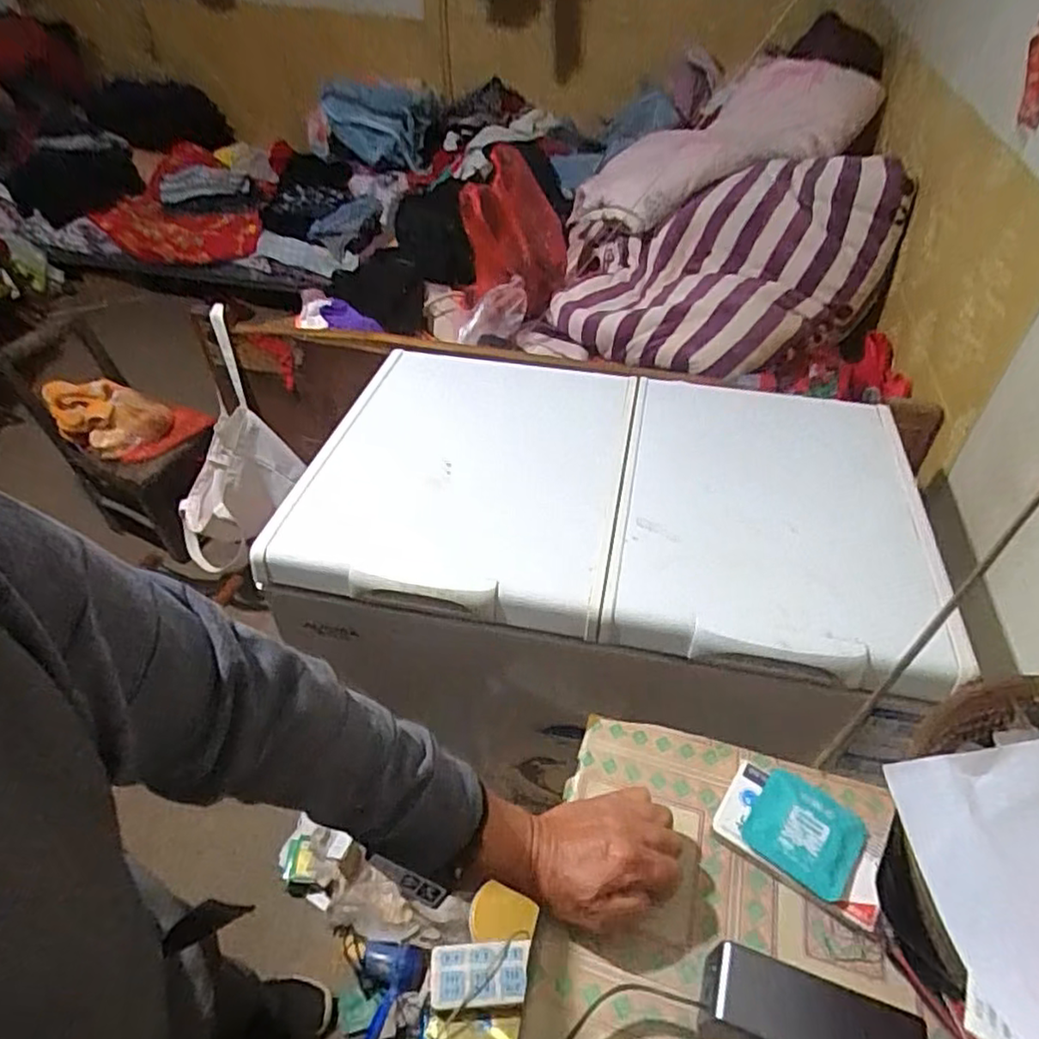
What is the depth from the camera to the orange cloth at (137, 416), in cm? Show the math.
Opposite edges: (41, 387), (189, 439)
Actual size across the view ≈ 39.7 cm
Apparent size = √((189 − 41)² + (439 − 387)²) = 157 px
Focal length ≈ 660 px
Distance = focal length × actual size ÷ apparent size = 660 × 39.7 ÷ 157 = 166.9 cm
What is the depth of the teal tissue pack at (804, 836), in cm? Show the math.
Opposite edges: (755, 798), (856, 869)
Actual size across the view ≈ 9.8 cm
Apparent size = √((856 − 755)² + (869 − 798)²) = 123 px
Distance = focal length × actual size ÷ apparent size = 660 × 9.8 ÷ 123 = 52.6 cm
